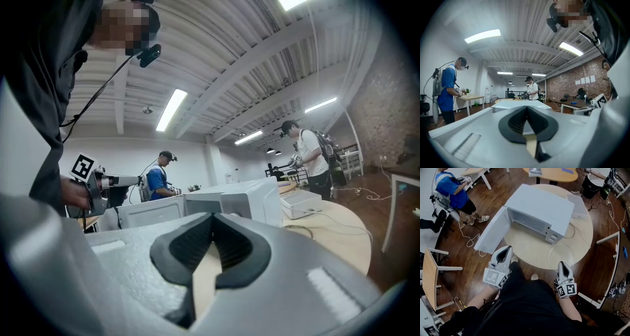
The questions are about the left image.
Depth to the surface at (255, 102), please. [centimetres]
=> 229.4 centimetres
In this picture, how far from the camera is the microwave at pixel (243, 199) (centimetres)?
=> 21.2 centimetres
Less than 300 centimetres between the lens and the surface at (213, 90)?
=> Yes
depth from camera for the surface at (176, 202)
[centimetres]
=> 47.1 centimetres
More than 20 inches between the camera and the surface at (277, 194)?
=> No
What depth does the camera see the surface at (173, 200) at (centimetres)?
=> 46.5 centimetres
